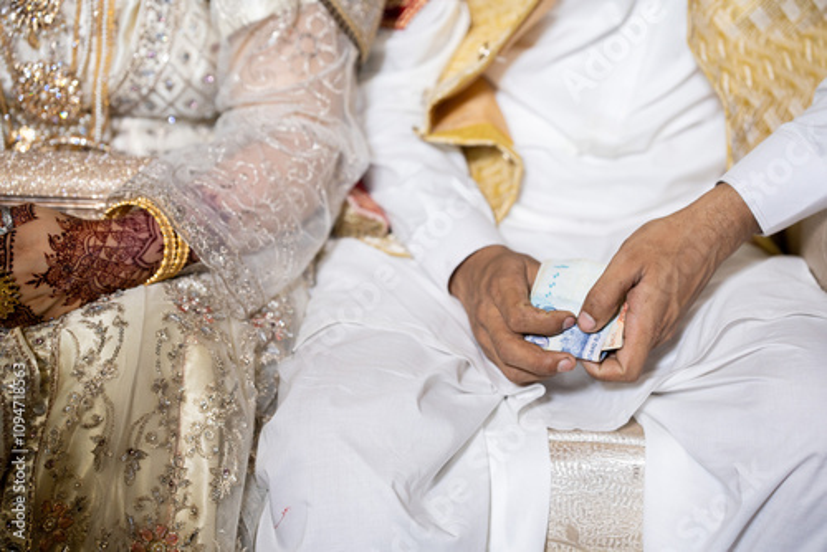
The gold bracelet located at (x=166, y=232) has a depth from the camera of 807 millimetres.
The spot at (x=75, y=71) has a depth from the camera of 899 millimetres.
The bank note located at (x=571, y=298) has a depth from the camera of 796 millimetres.
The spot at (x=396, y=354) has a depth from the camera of 812 millimetres.
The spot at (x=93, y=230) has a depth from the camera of 793 millimetres.
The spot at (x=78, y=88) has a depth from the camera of 903 millimetres.
